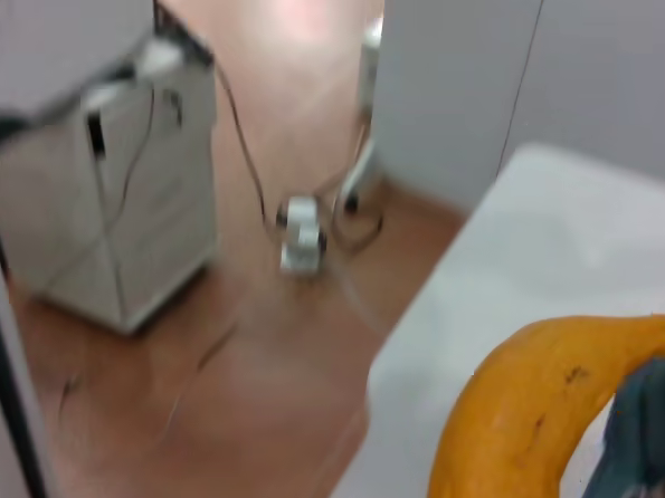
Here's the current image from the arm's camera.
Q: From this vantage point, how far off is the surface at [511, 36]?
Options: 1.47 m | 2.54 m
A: 1.47 m
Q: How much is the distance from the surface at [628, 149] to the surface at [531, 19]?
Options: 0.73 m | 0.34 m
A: 0.34 m
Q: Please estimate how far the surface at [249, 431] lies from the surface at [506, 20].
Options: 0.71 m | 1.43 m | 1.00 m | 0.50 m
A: 1.00 m
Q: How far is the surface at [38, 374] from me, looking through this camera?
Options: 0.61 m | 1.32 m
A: 1.32 m
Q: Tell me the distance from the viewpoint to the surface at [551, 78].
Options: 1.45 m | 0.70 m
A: 1.45 m
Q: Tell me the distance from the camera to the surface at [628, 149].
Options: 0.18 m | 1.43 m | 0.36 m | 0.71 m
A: 1.43 m
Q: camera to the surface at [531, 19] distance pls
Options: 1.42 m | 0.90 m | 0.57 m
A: 1.42 m
